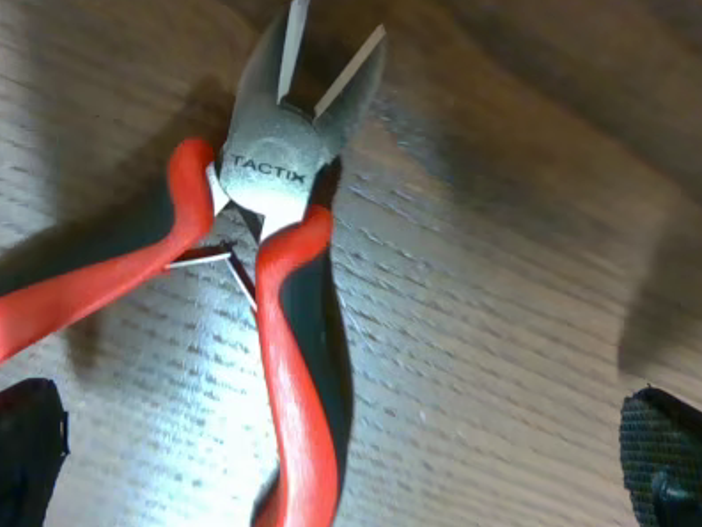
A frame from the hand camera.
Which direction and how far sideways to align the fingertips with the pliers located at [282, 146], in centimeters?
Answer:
Left by 0.7 centimetres
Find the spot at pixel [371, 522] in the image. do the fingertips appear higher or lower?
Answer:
Higher
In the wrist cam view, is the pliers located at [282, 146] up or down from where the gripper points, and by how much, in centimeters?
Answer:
Up by 4.7 centimetres
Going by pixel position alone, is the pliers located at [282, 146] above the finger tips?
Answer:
Yes
